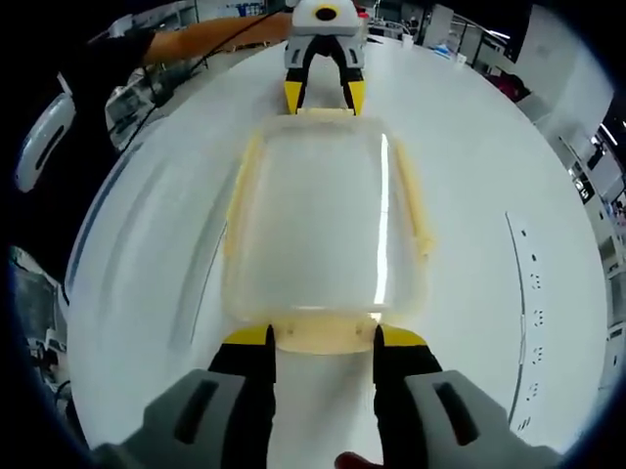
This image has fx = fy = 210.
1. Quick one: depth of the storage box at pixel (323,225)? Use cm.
15.9 cm
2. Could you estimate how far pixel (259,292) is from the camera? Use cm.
13.4 cm
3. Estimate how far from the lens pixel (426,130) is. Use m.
0.243 m
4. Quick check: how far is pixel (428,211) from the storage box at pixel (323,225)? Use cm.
10.0 cm
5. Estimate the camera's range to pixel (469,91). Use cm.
41.8 cm
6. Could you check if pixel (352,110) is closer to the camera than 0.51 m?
yep
